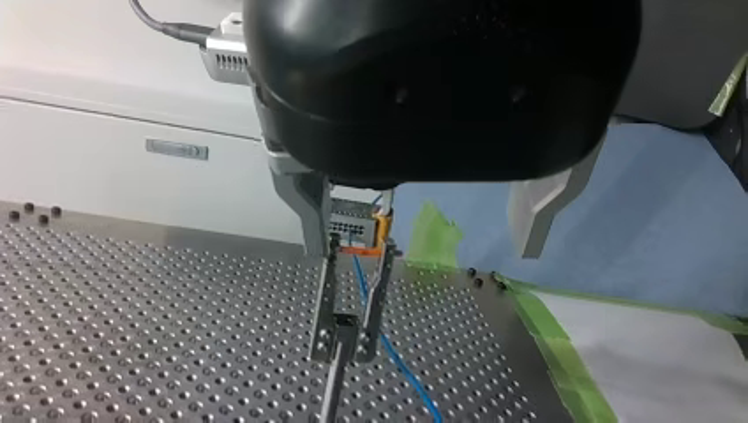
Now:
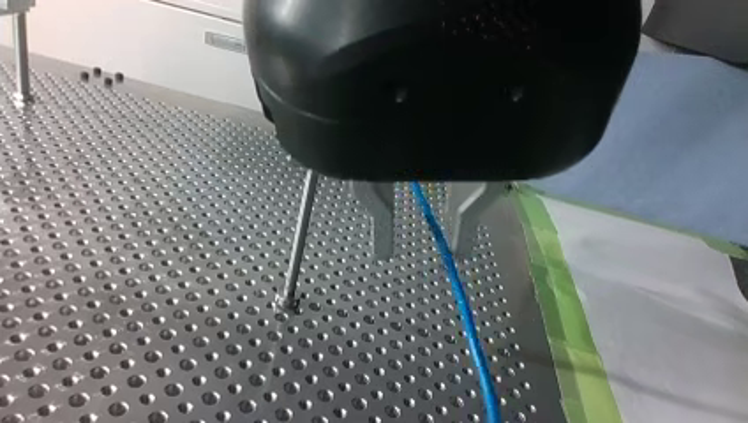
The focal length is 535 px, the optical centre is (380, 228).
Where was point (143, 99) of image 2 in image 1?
[87, 237]
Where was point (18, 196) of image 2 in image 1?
out of view
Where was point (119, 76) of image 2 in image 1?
[55, 211]
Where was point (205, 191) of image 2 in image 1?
[177, 357]
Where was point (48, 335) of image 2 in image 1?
out of view
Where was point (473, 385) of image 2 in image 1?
out of view
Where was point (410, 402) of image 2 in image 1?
out of view
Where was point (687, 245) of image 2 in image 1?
[692, 329]
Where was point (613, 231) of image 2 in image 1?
[619, 325]
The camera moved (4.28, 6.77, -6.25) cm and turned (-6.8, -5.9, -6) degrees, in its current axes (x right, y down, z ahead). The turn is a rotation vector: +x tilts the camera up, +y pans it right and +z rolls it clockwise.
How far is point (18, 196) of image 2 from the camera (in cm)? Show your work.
In image 1: out of view, so can't triangulate
Depth by eye ≈ 41.0 cm
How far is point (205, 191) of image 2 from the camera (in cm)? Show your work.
In image 1: (177, 357)
Lens distortion: small
Without the rotation = (177, 357) rotated by (6.8, 5.9, 6) degrees = (233, 270)
Shift in y = 270 - 191 = 79 px
Pixels from centre = 270 - 228 = 42 px
Depth = (focal length · move down - pixels from centre · move ahead) / shift = (535 · 6.77 - 42 · (-6.25)) / 79 = (3621.95 - (-262.5)) / 79 = 3884.45 / 79 = 49.2 cm
